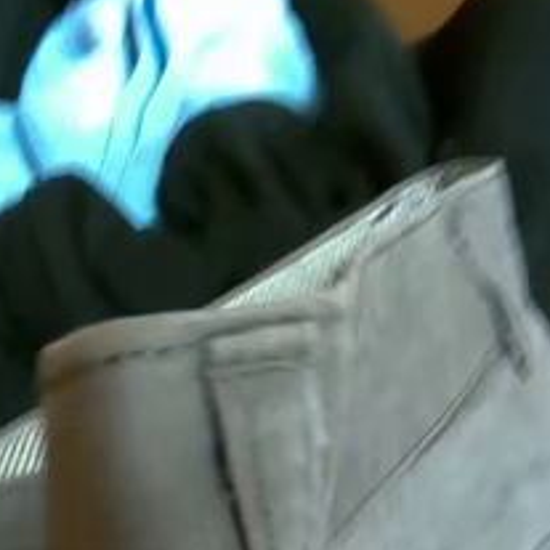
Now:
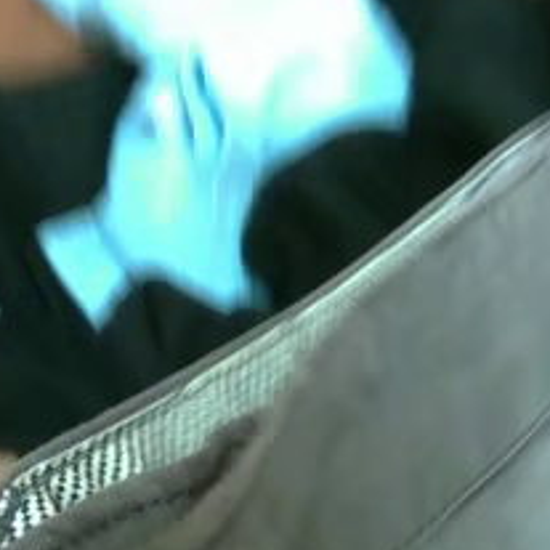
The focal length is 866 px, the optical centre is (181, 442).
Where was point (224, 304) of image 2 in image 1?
[138, 221]
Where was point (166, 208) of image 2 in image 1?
[93, 121]
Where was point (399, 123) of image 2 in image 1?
[308, 115]
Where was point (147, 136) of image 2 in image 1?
[83, 51]
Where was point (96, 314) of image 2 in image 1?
out of view
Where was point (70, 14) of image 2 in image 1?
out of view
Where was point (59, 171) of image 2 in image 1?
out of view
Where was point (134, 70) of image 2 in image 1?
out of view
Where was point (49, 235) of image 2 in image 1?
out of view
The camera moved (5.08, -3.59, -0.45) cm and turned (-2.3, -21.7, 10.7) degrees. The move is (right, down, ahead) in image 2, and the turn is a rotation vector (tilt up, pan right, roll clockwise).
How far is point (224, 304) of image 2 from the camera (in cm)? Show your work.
Same point in image 1: (138, 221)
Lens distortion: small
Corrected for the turn = (138, 221) rotated by (2.3, 21.7, -10.7) degrees = (428, 153)
Disparity in x = 428 - 224 = 204 px
Pixels from centre = 428 - 181 = 247 px
Depth = (focal length * move right - pixels from centre * move ahead) / disparity = (866 * 5.08 - 247 * (-0.45)) / 204 = (4399.28 - (-111.15)) / 204 = 4510.43 / 204 = 22.1 cm
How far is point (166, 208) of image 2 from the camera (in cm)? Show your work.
Same point in image 1: (93, 121)
Lens distortion: small
Corrected for the turn = (93, 121) rotated by (2.3, 21.7, -10.7) degrees = (362, 65)
Disparity in x = 362 - 166 = 196 px
Pixels from centre = 362 - 181 = 181 px
Depth = (focal length * move right - pixels from centre * move ahead) / disparity = (866 * 5.08 - 181 * (-0.45)) / 196 = (4399.28 - (-81.45)) / 196 = 4480.73 / 196 = 22.9 cm
